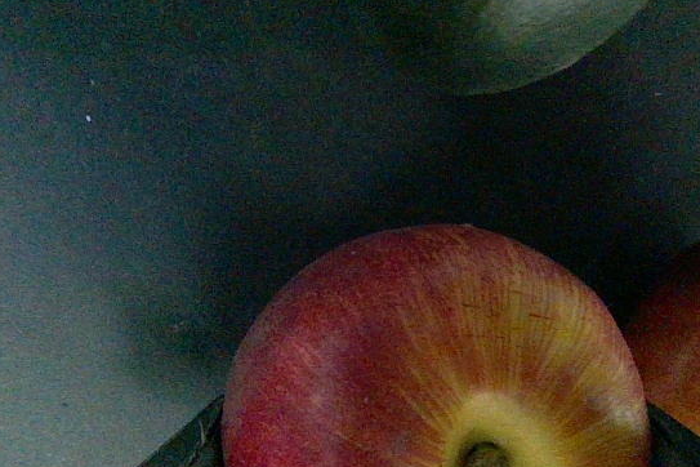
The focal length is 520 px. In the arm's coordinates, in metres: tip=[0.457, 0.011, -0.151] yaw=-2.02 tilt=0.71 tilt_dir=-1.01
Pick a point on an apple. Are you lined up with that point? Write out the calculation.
Apple: at (436, 426)
Spot straight below the gripper: (431, 416)
Error right in the image ~ -0.012 m
Error up in the image ~ 0.003 m
Image right, in the arm's axes = (cos(yaw), sin(yaw)) = (cos(-2.02), sin(-2.02)) = (-0.434, -0.901)
Image up, in the arm's axes = (-sin(yaw), cos(yaw)) = (0.901, -0.434)
Move = error right * image right + error up * image up = -0.012 * (-0.434, -0.901) + 0.003 * (0.901, -0.434) = (0.008, 0.010) m
Target = tip + move = (0.457, 0.011) + (0.008, 0.010) = (0.465, 0.021) m
Length of the move = sqrt(0.008**2 + 0.010**2) = 0.013 m
Lined up (within 0.02 m)? 0.013 < 0.02, so yes
